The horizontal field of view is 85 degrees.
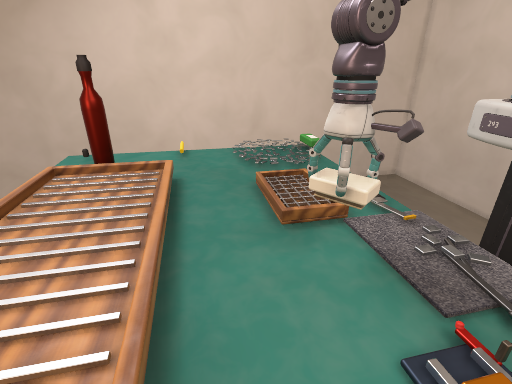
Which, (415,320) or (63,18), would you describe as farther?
(63,18)

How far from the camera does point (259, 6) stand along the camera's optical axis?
7.141 feet

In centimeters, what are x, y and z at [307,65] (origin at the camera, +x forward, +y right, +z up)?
(243.1, 45.0, 110.6)

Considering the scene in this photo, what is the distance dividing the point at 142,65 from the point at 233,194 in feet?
6.22

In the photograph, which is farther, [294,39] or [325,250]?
[294,39]

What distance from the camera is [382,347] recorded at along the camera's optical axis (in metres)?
0.34

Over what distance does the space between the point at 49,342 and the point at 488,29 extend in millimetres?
2907

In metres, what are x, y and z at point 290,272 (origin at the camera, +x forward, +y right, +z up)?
(0.465, 0.058, -0.135)

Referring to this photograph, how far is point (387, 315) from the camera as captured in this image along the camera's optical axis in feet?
1.26

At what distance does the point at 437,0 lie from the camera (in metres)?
2.41

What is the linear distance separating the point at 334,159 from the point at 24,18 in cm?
270.5

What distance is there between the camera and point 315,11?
2.28 meters

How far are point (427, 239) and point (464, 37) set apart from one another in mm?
2503

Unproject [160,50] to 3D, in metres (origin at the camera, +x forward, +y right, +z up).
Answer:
(2.143, -0.736, 1.091)

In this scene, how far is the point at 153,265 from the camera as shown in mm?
389

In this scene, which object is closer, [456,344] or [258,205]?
[456,344]

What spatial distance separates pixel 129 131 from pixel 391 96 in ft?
8.05

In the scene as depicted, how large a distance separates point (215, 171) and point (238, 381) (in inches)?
27.54

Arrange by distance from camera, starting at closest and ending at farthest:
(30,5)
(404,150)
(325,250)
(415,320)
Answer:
(415,320), (325,250), (30,5), (404,150)

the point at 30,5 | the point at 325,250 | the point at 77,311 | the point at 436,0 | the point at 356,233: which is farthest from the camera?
the point at 436,0

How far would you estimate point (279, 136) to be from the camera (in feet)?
8.62

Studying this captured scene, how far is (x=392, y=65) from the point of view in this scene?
8.539 feet

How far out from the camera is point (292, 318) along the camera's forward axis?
378mm
